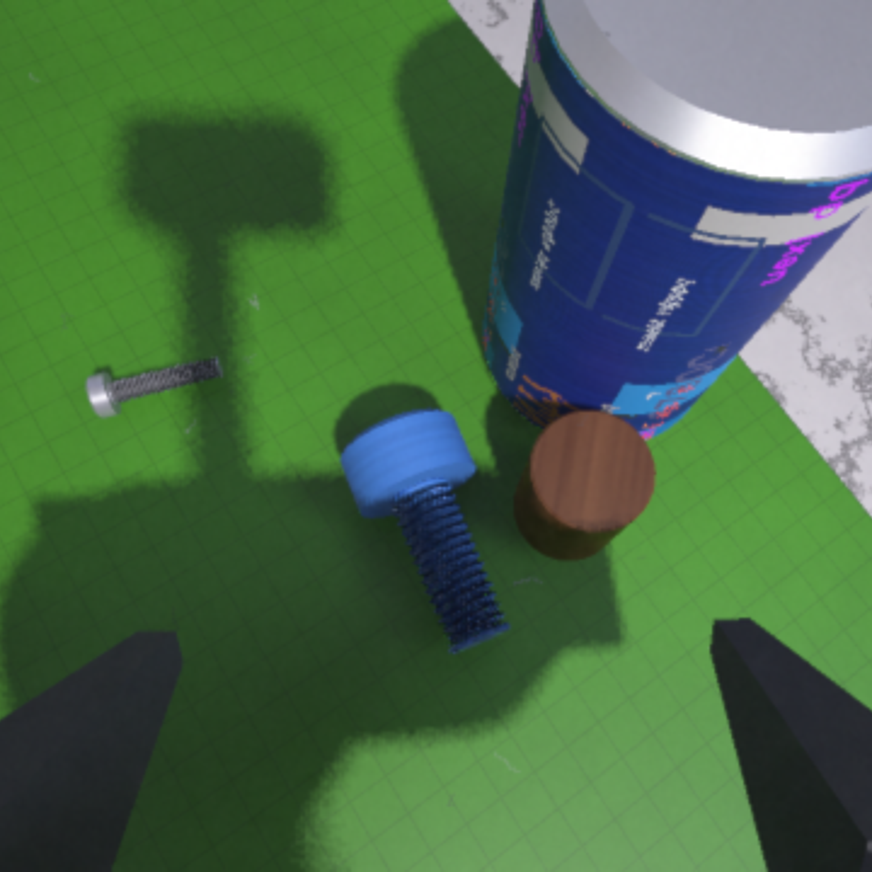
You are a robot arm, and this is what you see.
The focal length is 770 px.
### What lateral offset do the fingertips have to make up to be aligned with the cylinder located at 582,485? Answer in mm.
right 29

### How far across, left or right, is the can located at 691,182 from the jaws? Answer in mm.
right 37

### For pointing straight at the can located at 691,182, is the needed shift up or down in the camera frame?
up

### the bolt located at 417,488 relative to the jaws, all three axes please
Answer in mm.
left 9, up 5, forward 49

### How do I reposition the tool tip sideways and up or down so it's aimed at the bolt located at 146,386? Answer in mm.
left 81, up 20

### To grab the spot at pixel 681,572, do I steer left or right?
right

